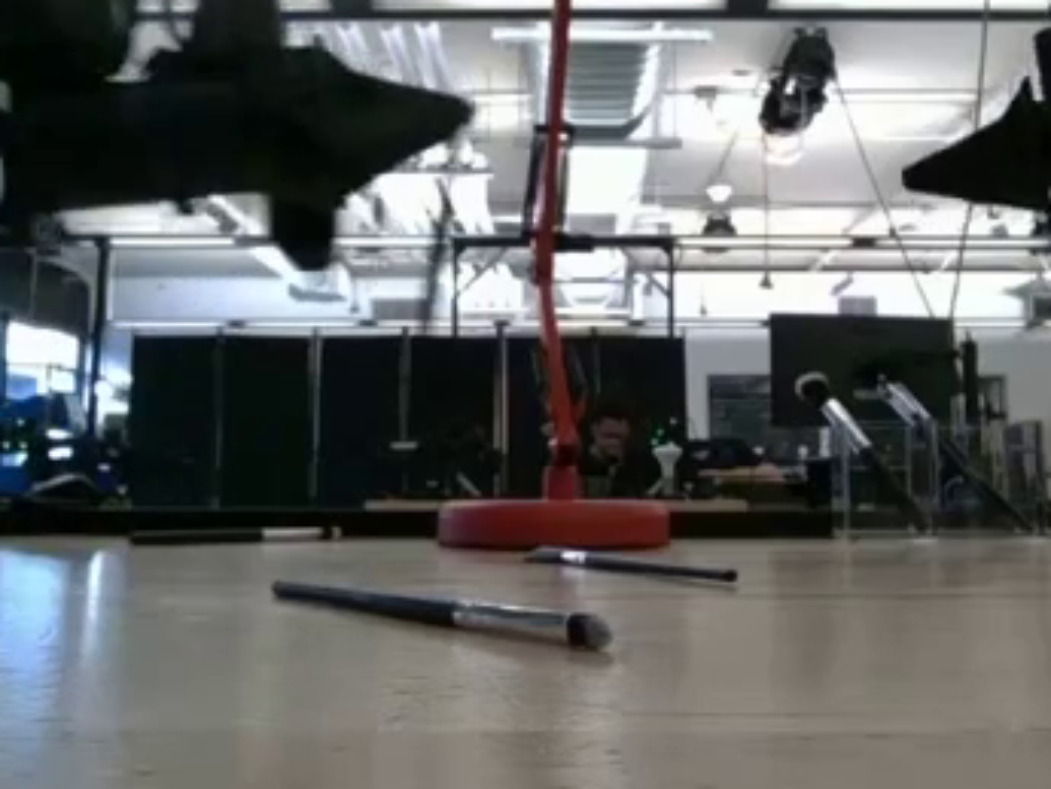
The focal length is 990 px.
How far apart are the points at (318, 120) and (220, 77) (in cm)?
5.1
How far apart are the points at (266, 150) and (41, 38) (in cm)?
11.0
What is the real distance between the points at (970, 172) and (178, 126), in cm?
38.6
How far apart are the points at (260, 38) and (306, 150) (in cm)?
10.3
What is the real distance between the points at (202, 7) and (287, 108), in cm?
10.0
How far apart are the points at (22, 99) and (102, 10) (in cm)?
5.5
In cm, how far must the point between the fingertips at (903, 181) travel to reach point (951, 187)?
3.0
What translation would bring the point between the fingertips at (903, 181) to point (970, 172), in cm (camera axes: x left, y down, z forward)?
-2.4, 0.1, -3.0
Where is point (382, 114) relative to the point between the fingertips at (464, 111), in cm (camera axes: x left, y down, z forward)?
3.7, 0.7, -2.1
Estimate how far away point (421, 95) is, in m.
0.48
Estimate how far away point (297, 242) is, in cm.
53.5
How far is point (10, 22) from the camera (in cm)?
44.4
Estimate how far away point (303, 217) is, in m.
0.53
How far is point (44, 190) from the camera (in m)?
0.45
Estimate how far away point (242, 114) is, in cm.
45.1
